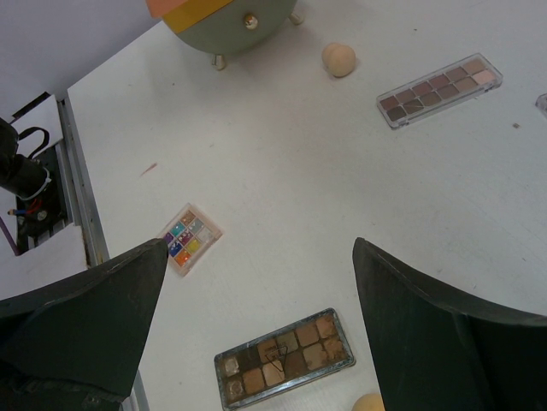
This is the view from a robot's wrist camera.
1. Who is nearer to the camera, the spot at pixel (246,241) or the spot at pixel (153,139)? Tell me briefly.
The spot at pixel (246,241) is closest.
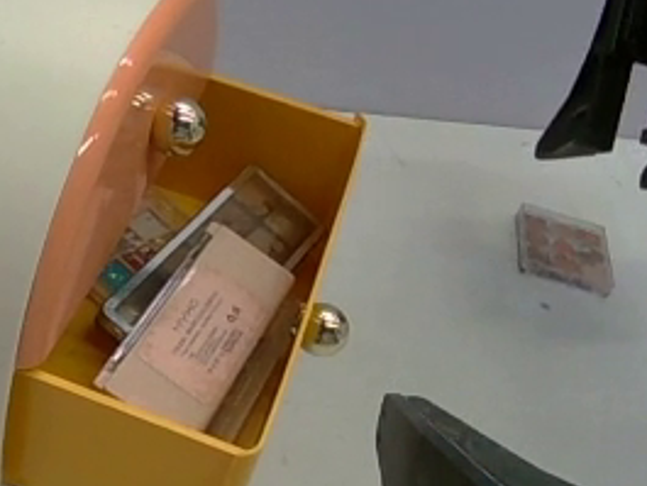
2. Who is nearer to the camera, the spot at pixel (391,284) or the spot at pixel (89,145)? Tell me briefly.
The spot at pixel (89,145) is closest.
